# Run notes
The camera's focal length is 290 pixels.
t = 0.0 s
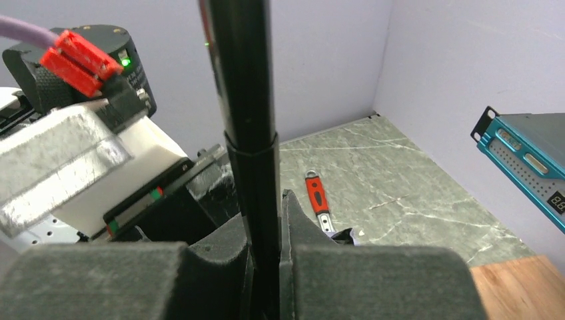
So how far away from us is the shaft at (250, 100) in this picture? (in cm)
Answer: 4.5
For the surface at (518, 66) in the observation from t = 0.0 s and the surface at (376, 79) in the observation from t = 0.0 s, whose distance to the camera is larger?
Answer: surface at (376, 79) in the observation from t = 0.0 s
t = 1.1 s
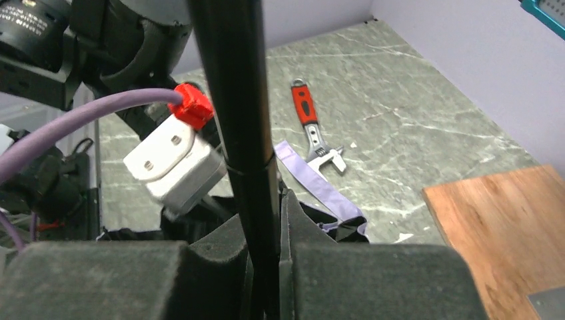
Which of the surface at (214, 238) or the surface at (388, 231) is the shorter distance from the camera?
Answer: surface at (214, 238)
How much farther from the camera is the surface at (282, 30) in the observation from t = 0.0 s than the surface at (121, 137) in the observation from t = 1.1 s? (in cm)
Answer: 9.7
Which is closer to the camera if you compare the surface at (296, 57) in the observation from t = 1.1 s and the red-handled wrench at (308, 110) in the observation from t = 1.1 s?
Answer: red-handled wrench at (308, 110) in the observation from t = 1.1 s
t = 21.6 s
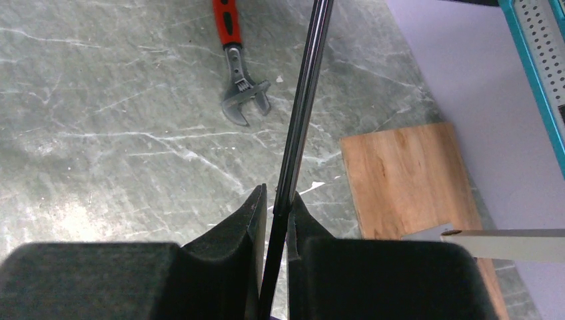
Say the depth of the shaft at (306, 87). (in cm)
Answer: 10.0
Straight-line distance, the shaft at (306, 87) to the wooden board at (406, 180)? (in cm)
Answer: 42.6
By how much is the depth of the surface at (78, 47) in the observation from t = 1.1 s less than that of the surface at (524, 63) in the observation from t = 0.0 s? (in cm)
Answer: 28.1
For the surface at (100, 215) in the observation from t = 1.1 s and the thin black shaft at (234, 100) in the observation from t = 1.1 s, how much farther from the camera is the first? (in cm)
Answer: 42.1
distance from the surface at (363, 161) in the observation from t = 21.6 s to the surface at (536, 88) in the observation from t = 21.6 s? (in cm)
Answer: 27.9
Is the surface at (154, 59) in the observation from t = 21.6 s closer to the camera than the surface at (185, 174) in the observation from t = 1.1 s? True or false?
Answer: false
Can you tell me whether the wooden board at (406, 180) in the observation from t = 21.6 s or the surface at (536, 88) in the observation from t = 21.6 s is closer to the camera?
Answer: surface at (536, 88) in the observation from t = 21.6 s
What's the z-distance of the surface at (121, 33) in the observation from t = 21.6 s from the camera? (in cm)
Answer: 41.7
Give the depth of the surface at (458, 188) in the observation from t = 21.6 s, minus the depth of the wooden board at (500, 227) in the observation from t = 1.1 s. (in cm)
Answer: 8.2
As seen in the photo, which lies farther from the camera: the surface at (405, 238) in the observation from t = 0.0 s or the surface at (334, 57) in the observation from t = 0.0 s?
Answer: surface at (334, 57) in the observation from t = 0.0 s
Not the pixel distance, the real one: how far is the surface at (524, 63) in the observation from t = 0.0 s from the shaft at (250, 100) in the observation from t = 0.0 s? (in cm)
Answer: 61.9
